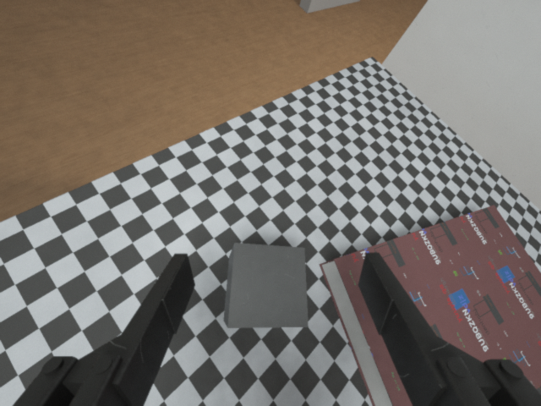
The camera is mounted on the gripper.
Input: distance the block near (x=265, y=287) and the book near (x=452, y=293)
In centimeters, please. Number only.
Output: 17.8
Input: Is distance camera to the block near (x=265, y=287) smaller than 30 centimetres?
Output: Yep.
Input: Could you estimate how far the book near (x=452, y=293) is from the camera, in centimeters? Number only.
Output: 19.7
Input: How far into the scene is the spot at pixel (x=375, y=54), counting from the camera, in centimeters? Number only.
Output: 181.7
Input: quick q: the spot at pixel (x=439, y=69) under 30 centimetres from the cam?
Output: Nope.
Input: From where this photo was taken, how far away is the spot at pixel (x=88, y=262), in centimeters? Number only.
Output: 16.5
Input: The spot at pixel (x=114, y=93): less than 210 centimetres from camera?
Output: Yep.
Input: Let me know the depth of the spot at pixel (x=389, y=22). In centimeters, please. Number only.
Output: 211.4
